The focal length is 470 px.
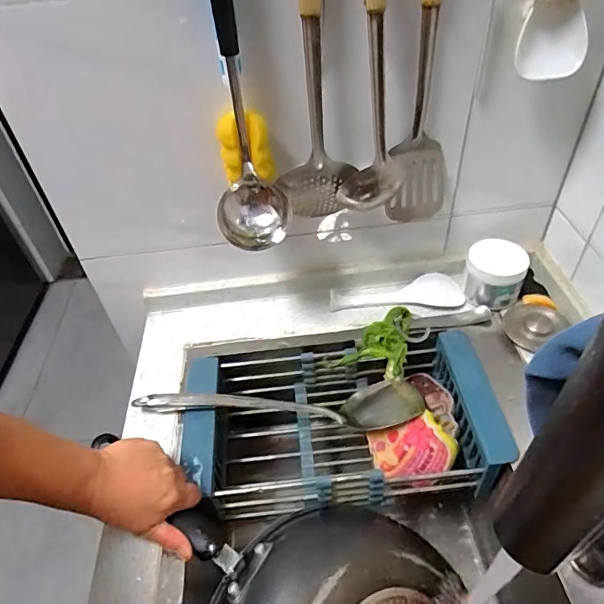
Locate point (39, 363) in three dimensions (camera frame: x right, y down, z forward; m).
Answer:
(-1.060, 0.246, 1.882)

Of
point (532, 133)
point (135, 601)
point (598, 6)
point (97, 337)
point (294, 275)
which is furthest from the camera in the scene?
point (97, 337)

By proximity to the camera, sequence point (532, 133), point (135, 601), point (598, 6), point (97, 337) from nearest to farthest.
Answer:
point (135, 601) → point (598, 6) → point (532, 133) → point (97, 337)

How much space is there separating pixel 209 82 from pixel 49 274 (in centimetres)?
173.1

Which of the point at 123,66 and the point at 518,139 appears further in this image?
the point at 518,139

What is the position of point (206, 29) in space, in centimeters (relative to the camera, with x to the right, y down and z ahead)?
(-10.3, -29.6, 50.6)

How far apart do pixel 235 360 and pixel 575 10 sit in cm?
54.9

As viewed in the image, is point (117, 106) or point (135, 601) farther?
point (117, 106)

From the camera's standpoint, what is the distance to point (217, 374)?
64.8cm

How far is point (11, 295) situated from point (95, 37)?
164.7 cm

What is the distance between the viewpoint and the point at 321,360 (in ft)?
2.162

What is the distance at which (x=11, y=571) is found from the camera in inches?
48.16

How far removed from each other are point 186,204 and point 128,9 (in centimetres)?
35.7

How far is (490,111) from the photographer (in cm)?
55.7

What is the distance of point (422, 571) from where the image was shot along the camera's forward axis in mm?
460

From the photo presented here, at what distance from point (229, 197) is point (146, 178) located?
10.52 inches

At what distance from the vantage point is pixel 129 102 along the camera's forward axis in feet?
1.943

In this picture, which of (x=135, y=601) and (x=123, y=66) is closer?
(x=135, y=601)

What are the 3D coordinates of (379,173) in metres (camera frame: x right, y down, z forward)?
(0.089, -0.147, 0.533)

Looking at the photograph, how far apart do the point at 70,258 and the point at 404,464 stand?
6.461ft

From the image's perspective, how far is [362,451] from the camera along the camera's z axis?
0.614 m

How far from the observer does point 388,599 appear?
429 mm

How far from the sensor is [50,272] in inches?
79.46
